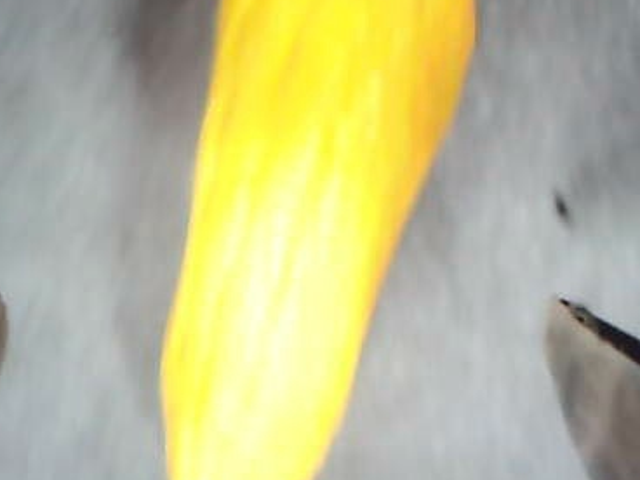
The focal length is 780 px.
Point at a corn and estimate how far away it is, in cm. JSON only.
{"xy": [313, 202], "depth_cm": 12.4}
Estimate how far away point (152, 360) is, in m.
0.196
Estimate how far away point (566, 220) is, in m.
0.160
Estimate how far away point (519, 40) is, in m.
0.151
